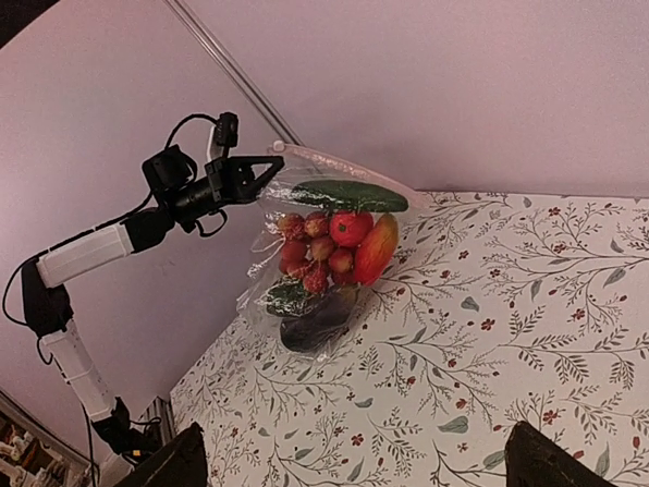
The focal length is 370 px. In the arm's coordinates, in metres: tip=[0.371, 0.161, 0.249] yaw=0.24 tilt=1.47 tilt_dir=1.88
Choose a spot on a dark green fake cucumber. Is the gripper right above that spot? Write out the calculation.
Dark green fake cucumber: pixel (332, 195)
Where the gripper would land: below the image
Gap right in the image ~ -0.074 m
Gap up in the image ~ 0.416 m
Image right, in the arm's axes = (cos(yaw), sin(yaw)) = (cos(0.24), sin(0.24)) = (0.971, 0.238)
Image up, in the arm's axes = (-sin(yaw), cos(yaw)) = (-0.238, 0.971)
Move = gap right * image right + gap up * image up = -0.074 * (0.971, 0.238) + 0.416 * (-0.238, 0.971) = (-0.171, 0.386) m
Goal = tip + move = (0.371, 0.161) + (-0.171, 0.386) = (0.200, 0.547) m
Length of the move = sqrt((-0.171)**2 + 0.386**2) = 0.422 m
Lined up (within 0.02 m)? 0.422 >= 0.02, so no
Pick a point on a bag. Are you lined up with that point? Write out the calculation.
Bag: pixel (328, 242)
Where the gripper would land: below the image
Gap right in the image ~ -0.121 m
Gap up in the image ~ 0.411 m
Image right, in the arm's axes = (cos(yaw), sin(yaw)) = (cos(0.24), sin(0.24)) = (0.971, 0.238)
Image up, in the arm's axes = (-sin(yaw), cos(yaw)) = (-0.238, 0.971)
Move = gap right * image right + gap up * image up = -0.121 * (0.971, 0.238) + 0.411 * (-0.238, 0.971) = (-0.215, 0.370) m
Goal = tip + move = (0.371, 0.161) + (-0.215, 0.370) = (0.156, 0.531) m
Length of the move = sqrt((-0.215)**2 + 0.370**2) = 0.428 m
Lined up (within 0.02 m)? 0.428 >= 0.02, so no
